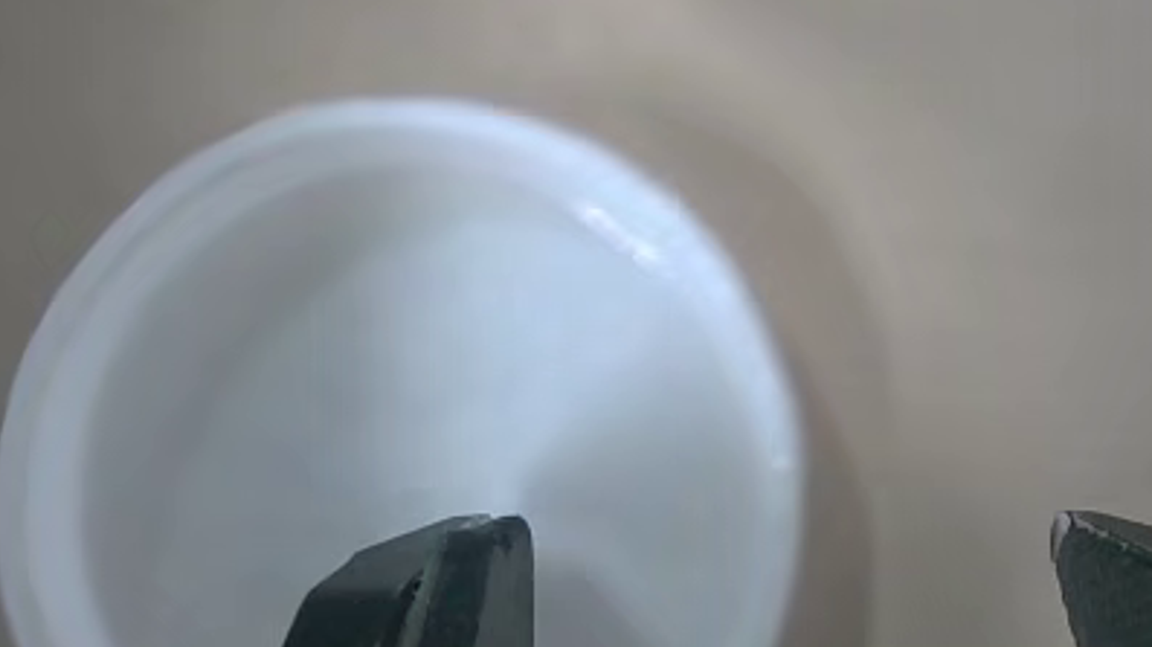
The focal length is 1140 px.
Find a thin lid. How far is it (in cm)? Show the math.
Location: (306, 367)
Edge pixels: (8, 404), (798, 551)
Size in the image = √((798 - 8)² + (551 - 404)²) = 804 px
Real size ≈ 7.2 cm
Depth = focal length × real size / size in the image = 1140 × 7.2 / 804 = 10.2 cm
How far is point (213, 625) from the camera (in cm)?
10.1
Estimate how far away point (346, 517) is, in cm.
10.4
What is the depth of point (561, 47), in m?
0.110
